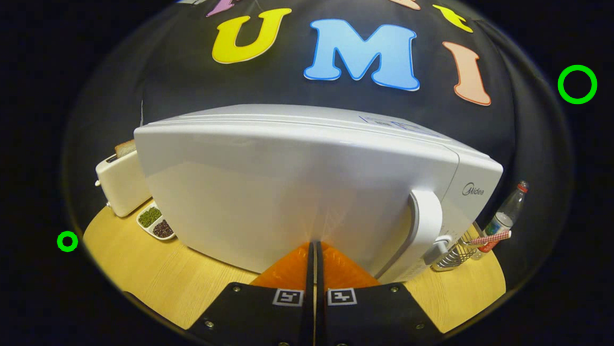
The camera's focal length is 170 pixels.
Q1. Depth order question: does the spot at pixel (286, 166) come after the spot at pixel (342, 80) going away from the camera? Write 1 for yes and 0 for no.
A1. 0

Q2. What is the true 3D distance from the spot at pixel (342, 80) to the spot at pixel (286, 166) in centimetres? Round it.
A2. 47 cm

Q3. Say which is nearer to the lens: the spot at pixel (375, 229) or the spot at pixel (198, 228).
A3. the spot at pixel (375, 229)

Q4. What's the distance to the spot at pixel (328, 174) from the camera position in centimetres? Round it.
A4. 10 cm

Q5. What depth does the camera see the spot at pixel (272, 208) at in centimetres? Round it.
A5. 12 cm

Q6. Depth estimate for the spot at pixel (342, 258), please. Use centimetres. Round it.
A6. 11 cm

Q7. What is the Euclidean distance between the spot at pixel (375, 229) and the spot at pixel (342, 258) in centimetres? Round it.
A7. 4 cm

